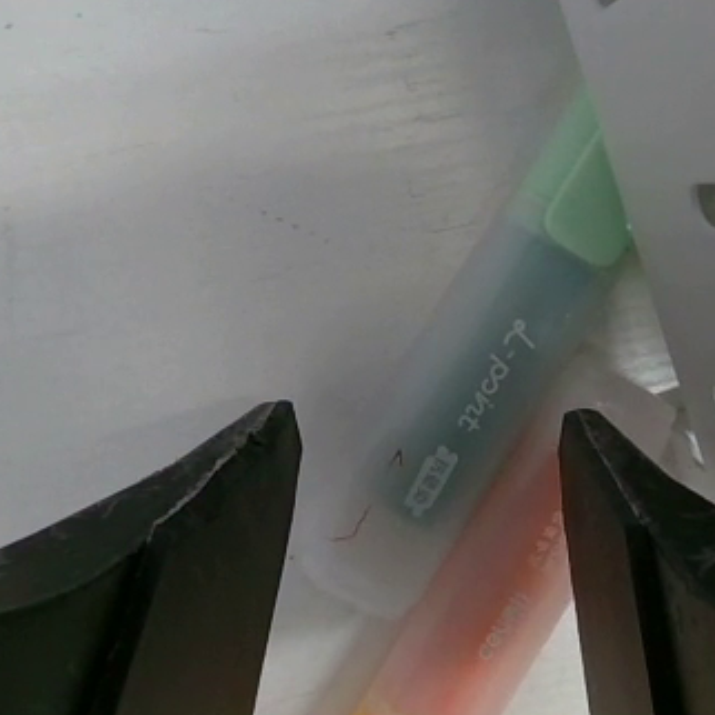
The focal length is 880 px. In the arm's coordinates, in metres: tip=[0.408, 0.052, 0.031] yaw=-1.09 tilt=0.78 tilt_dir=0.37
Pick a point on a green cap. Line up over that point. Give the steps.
Green cap: at (569, 200)
Going straight down, the gripper lands at: (422, 417)
Error right in the image: about 0.027 m
Error up in the image: about 0.039 m
Image right, in the arm's axes = (cos(yaw), sin(yaw)) = (cos(-1.09), sin(-1.09)) = (0.462, -0.887)
Image up, in the arm's axes = (-sin(yaw), cos(yaw)) = (0.887, 0.462)
Move = error right * image right + error up * image up = 0.027 * (0.462, -0.887) + 0.039 * (0.887, 0.462) = (0.047, -0.006) m
Target = tip + move = (0.408, 0.052) + (0.047, -0.006) = (0.455, 0.046) m
Distance to move = sqrt(0.047^2 + (-0.006)^2) = 0.047 m
Lined up already (within 0.02 m)? 0.047 >= 0.02, so no
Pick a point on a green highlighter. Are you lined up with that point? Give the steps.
Green highlighter: at (509, 323)
Going straight down, the gripper lands at: (422, 417)
Error right in the image: about 0.016 m
Error up in the image: about 0.016 m
Image right, in the arm's axes = (cos(yaw), sin(yaw)) = (cos(-1.09), sin(-1.09)) = (0.462, -0.887)
Image up, in the arm's axes = (-sin(yaw), cos(yaw)) = (0.887, 0.462)
Move = error right * image right + error up * image up = 0.016 * (0.462, -0.887) + 0.016 * (0.887, 0.462) = (0.022, -0.007) m
Target = tip + move = (0.408, 0.052) + (0.022, -0.007) = (0.430, 0.045) m
Distance to move = sqrt(0.022^2 + (-0.007)^2) = 0.023 m
Lined up (within 0.02 m)? 0.023 >= 0.02, so no
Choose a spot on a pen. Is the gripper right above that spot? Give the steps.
Pen: at (465, 649)
Going straight down, the gripper lands at: (422, 417)
Error right in the image: about 0.008 m
Error up in the image: about -0.044 m
Image right, in the arm's axes = (cos(yaw), sin(yaw)) = (cos(-1.09), sin(-1.09)) = (0.462, -0.887)
Image up, in the arm's axes = (-sin(yaw), cos(yaw)) = (0.887, 0.462)
Move = error right * image right + error up * image up = 0.008 * (0.462, -0.887) + (-0.044) * (0.887, 0.462) = (-0.035, -0.027) m
Target = tip + move = (0.408, 0.052) + (-0.035, -0.027) = (0.373, 0.025) m
Distance to move = sqrt((-0.035)^2 + (-0.027)^2) = 0.044 m
Lined up (within 0.02 m)? 0.044 >= 0.02, so no
